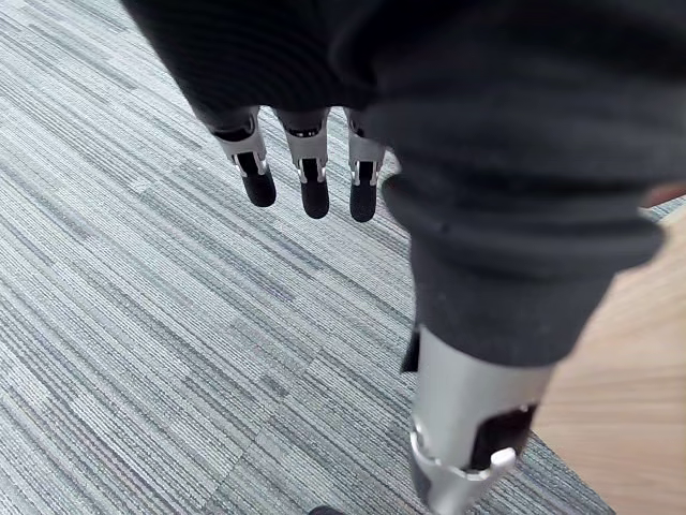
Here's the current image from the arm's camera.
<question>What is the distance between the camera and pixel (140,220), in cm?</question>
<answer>about 61.0 cm</answer>
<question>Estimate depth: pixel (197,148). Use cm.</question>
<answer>about 70.1 cm</answer>
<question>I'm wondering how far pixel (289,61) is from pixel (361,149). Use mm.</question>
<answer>about 73 mm</answer>
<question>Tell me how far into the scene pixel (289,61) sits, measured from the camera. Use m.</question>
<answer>about 0.056 m</answer>
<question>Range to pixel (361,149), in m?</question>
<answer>about 0.127 m</answer>
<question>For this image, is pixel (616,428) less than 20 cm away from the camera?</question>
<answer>no</answer>
